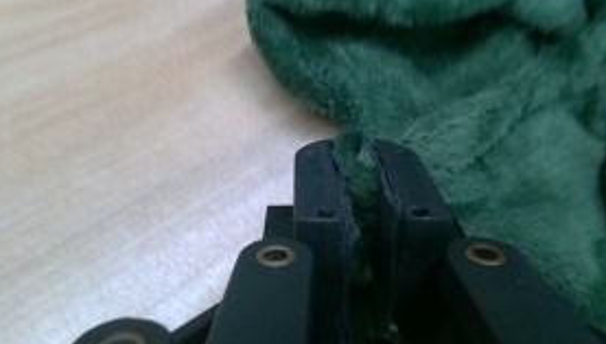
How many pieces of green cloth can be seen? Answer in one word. One
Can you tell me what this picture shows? A black robotic gripper is pinching part of a fuzzy green cloth that lies on a light wood-look surface.
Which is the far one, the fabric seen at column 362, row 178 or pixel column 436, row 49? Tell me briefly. The farther one is pixel column 436, row 49.
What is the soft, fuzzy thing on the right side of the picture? A green plush cloth
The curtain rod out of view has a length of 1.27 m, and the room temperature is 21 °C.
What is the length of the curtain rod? 1.27 m
